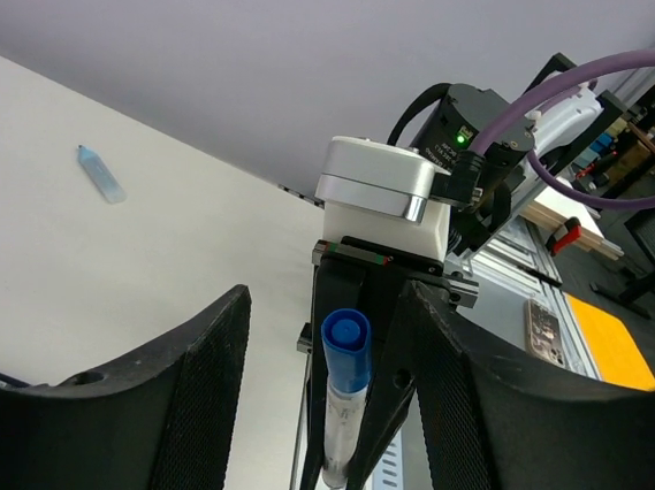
need width of the dark blue pen cap Close to 0.014 m.
How far does the dark blue pen cap lie from the point of view of this shot? It's about 0.138 m away.
